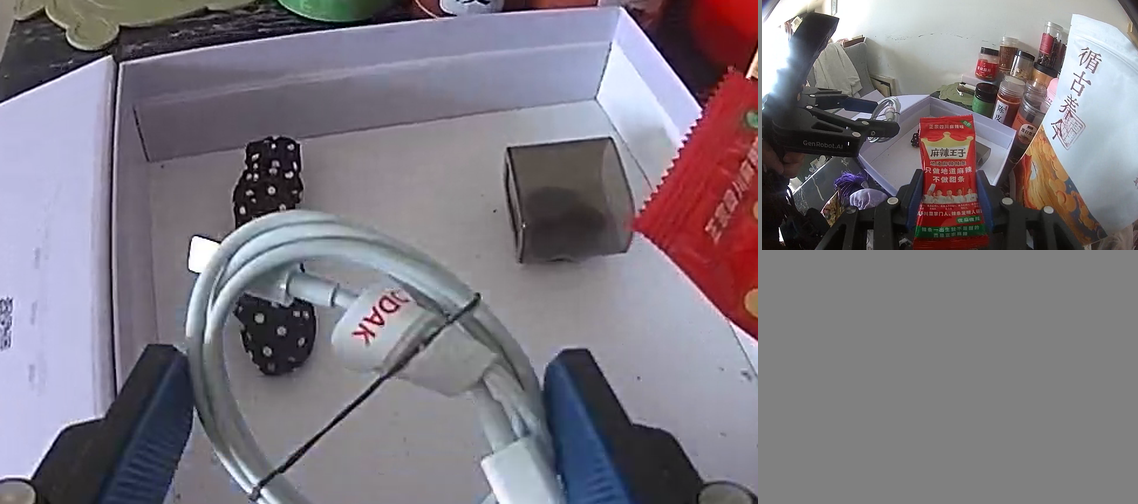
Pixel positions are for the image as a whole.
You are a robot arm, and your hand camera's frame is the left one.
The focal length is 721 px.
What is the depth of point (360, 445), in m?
0.228
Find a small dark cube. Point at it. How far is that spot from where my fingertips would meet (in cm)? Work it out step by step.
Where the fingertips would meet: pixel (367, 347), depth ≈ 13.1 cm
Small dark cube: pixel (562, 197), depth ≈ 26.6 cm
Ahead = object depth - fingertip depth = 26.6 - 13.1 = 13.5 cm
Right of the fingertips ≈ 7.3 cm
Down from the fingertips ≈ -2.1 cm
Straight-line distance = √(ahead² + right² + down²) = √(13.5² + 7.3² + (-2.1)²) = 15.5 cm
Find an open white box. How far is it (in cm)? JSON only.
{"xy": [380, 40], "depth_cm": 29.9}
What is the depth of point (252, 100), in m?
0.302
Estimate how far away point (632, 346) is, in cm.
25.5
